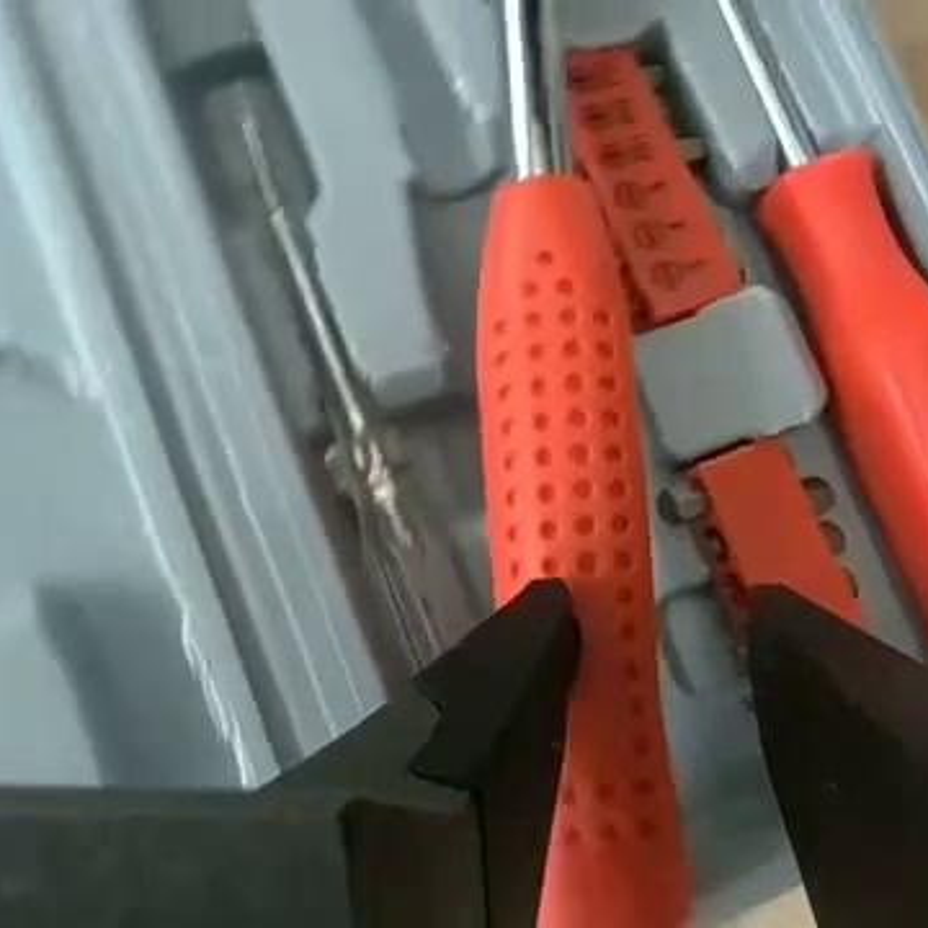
Tell me if the tool tip is pointed at the red hammer handle at pixel x=573, y=491 with no more than 0.04 metres of miss.

yes

For the screwdriver at pixel x=921, y=442, what's the left/right correction for the gripper?

Probably 0.043 metres right.

In the camera's picture, would you move the gripper up or down to point at the screwdriver at pixel x=921, y=442?

Up in the wrist-cam view.

Estimate how far from the lens the screwdriver at pixel x=921, y=442 is.

0.130 metres, roughly.

What's the z-distance of the red hammer handle at pixel x=573, y=491 from the camera?

Maybe 0.108 metres.

